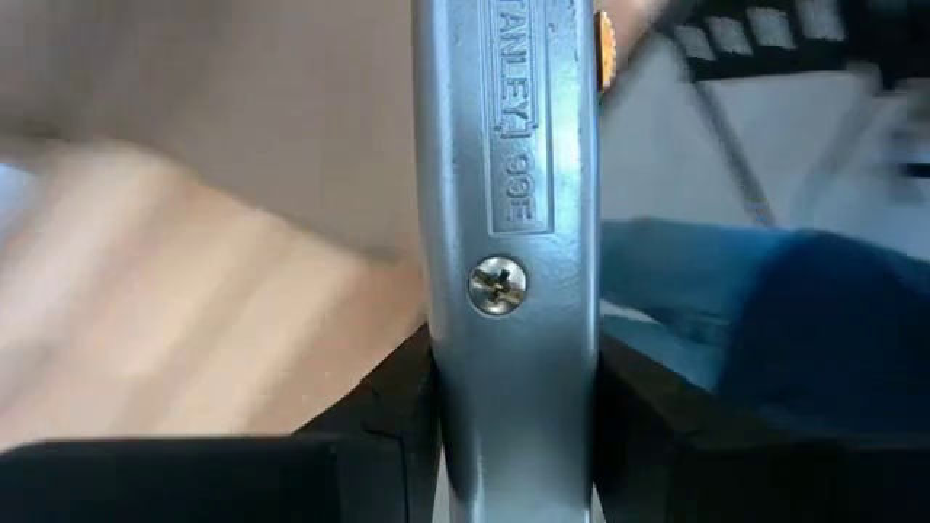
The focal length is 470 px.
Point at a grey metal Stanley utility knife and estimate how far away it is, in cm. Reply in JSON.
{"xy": [504, 93], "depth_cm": 7.1}
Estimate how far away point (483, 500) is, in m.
0.083
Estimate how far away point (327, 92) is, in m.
0.216
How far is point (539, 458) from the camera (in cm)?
8.1
